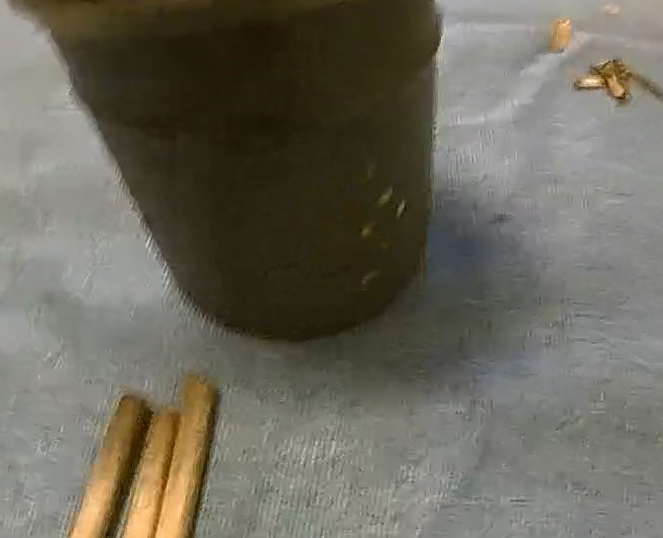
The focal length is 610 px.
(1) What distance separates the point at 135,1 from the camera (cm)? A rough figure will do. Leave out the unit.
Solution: 8
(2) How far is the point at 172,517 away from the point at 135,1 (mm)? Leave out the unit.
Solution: 101
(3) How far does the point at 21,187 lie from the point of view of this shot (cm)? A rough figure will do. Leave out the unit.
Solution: 19
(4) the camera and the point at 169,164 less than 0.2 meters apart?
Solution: Yes.
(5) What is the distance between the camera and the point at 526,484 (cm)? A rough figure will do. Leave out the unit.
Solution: 13
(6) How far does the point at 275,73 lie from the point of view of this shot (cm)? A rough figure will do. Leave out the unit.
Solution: 9
